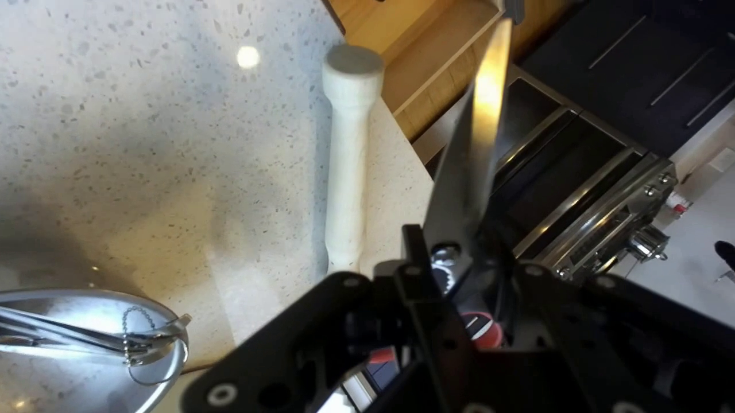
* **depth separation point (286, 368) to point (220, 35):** 13.7 cm
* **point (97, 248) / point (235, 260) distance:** 11.1 cm
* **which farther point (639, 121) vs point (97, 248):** Point (639, 121)
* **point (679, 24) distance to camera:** 170.0 cm
